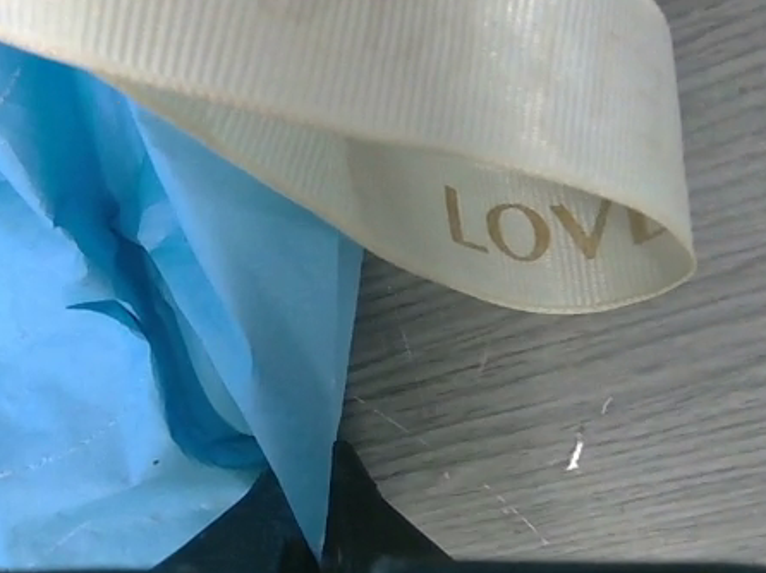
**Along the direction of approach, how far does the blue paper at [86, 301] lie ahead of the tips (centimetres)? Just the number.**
1.3

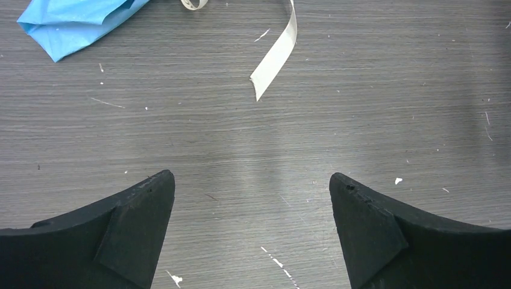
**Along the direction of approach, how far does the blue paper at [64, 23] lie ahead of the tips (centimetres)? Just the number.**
17.7

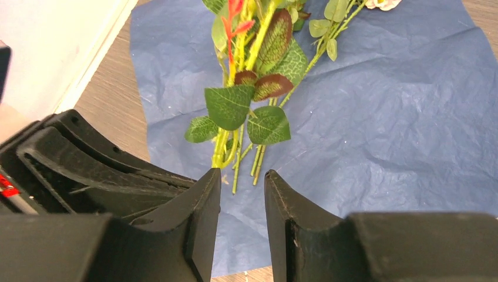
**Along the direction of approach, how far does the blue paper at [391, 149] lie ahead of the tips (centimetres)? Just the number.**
14.6

